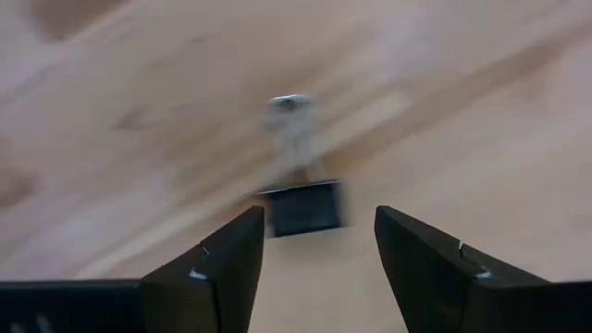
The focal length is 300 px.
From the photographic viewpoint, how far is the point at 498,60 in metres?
0.131

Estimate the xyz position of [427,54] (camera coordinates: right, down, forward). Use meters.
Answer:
(0.056, -0.050, 0.129)

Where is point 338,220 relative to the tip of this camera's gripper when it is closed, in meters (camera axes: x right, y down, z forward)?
(0.008, 0.004, 0.025)

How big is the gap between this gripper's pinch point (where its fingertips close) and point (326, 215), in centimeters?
2.1

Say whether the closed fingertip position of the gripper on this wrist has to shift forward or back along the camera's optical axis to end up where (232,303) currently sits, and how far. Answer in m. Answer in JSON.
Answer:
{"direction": "back", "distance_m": 0.042}

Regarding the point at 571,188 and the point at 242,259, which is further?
the point at 571,188

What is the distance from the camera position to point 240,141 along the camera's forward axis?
131 millimetres

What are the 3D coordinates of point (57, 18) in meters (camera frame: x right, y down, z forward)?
(-0.093, -0.058, 0.115)

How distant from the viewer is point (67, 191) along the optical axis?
13.0 centimetres

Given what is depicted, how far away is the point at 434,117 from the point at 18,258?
200mm

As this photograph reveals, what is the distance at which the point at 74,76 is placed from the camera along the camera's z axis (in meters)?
0.120

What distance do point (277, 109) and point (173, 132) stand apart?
46 mm

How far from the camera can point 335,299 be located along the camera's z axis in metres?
0.153

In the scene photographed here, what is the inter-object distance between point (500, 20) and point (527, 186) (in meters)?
0.079

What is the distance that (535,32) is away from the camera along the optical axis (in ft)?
0.426

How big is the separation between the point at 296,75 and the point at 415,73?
52 mm

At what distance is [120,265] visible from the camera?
0.140m

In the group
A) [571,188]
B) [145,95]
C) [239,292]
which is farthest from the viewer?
[571,188]

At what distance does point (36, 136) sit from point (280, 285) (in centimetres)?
12.6

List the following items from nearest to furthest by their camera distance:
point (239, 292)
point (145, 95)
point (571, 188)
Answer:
point (239, 292)
point (145, 95)
point (571, 188)

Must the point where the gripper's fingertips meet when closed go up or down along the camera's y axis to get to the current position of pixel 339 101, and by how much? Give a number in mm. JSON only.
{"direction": "up", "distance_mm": 49}

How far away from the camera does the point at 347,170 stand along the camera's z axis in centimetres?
13.8

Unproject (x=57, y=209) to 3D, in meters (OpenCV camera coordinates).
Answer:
(-0.107, 0.018, 0.132)

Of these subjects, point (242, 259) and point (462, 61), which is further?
point (462, 61)

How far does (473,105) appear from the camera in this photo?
0.135 meters

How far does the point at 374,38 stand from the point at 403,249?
88mm
